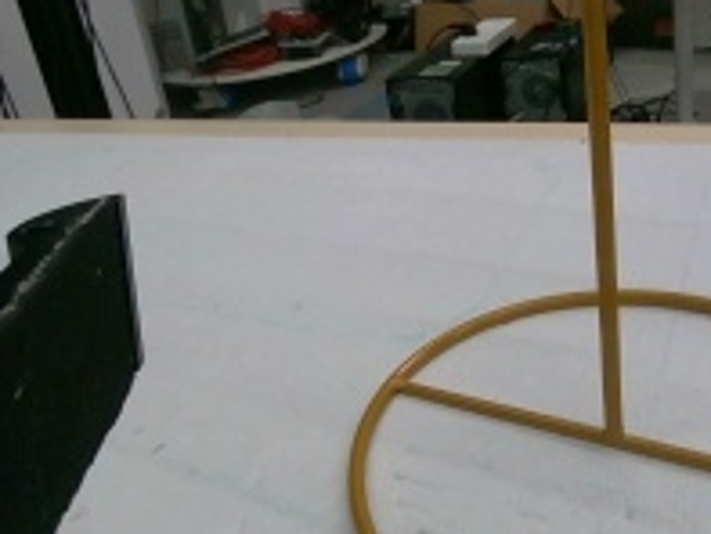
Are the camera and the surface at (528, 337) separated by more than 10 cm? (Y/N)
Y
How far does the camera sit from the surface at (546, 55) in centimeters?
172.1 cm
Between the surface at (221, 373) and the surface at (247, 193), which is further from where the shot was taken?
the surface at (247, 193)
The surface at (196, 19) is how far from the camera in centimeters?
313.0 cm
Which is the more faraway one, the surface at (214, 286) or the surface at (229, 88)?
the surface at (229, 88)
